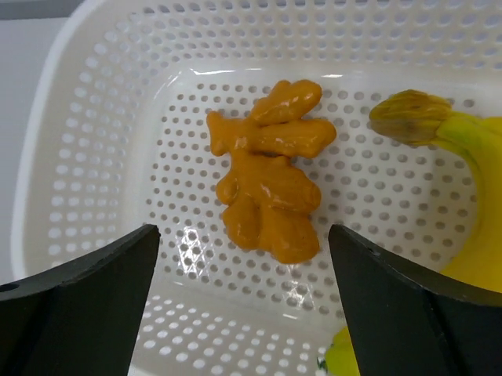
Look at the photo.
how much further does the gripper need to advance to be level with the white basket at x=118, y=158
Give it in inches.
For the fingertips to be even with the white basket, the arm must advance 4.1 in.
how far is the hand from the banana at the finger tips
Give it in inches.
Measured at the fingertips, my distance to the banana is 4.4 in.
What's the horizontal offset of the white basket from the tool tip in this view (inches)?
Measured left/right from the fingertips, the white basket sits 4.2 in left.
